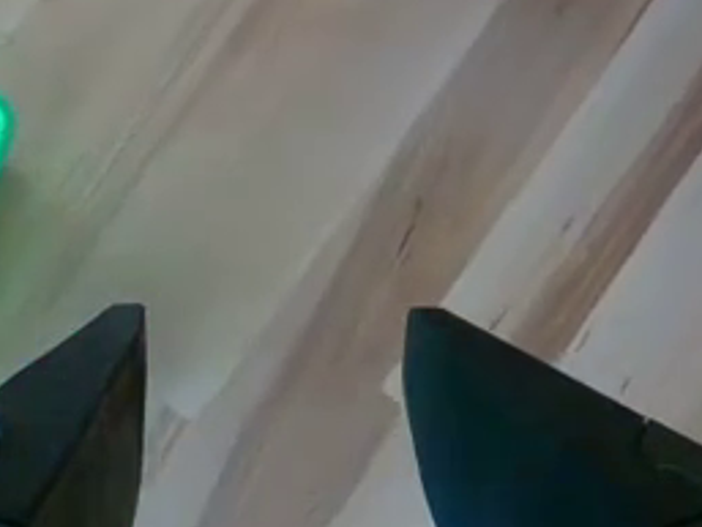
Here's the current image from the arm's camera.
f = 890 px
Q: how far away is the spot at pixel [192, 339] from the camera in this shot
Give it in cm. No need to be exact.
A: 30 centimeters.
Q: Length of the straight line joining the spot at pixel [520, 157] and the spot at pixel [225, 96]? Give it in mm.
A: 105 millimeters.
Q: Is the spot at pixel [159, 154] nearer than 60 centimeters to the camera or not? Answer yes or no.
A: Yes.
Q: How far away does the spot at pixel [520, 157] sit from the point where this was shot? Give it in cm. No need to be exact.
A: 32 centimeters.
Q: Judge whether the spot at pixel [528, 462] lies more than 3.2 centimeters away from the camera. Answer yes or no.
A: Yes.
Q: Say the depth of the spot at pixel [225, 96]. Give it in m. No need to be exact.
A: 0.31 meters.
